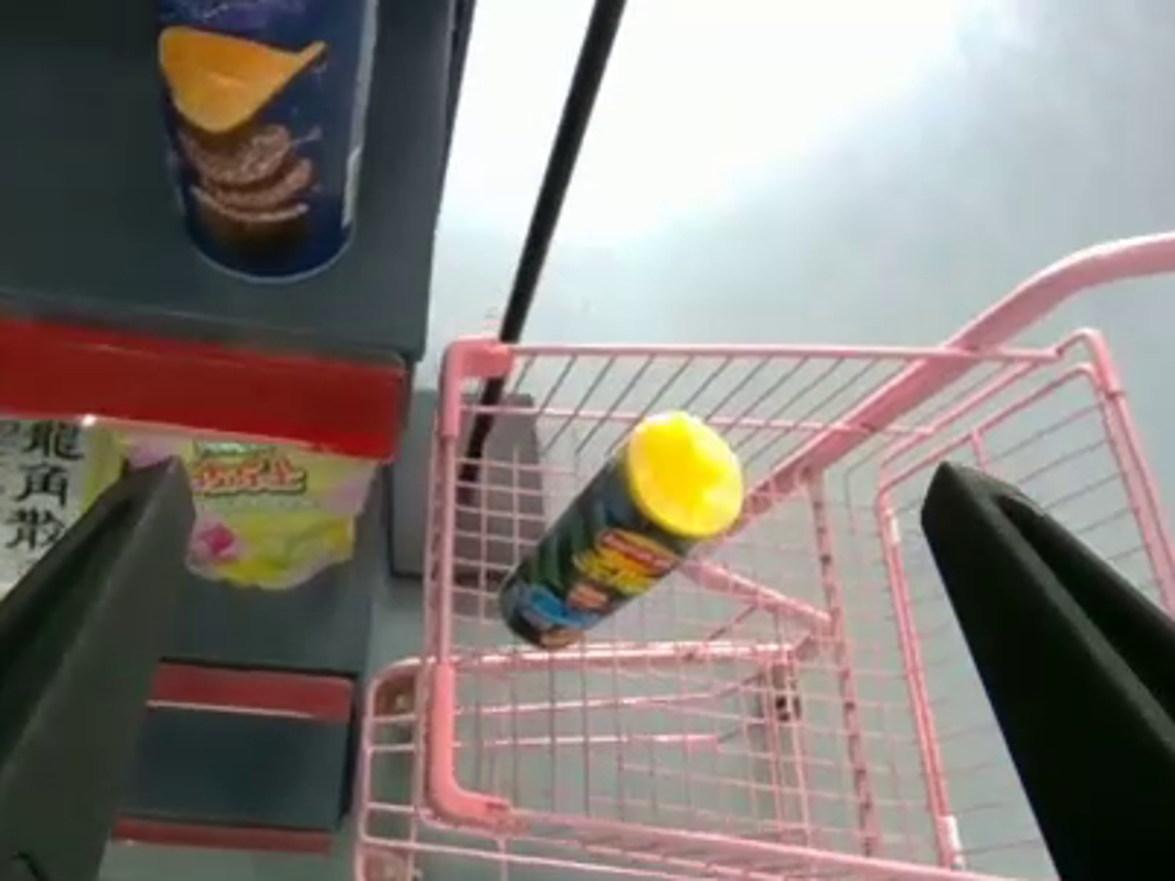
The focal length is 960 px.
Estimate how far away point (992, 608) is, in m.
0.11
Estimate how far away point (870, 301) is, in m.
1.82
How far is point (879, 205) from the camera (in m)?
1.92
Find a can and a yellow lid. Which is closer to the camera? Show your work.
Can: pixel (266, 59), depth ≈ 26.4 cm
Yellow lid: pixel (680, 462), depth ≈ 49.0 cm
Depths: 26.4 < 49.0
Closer: can
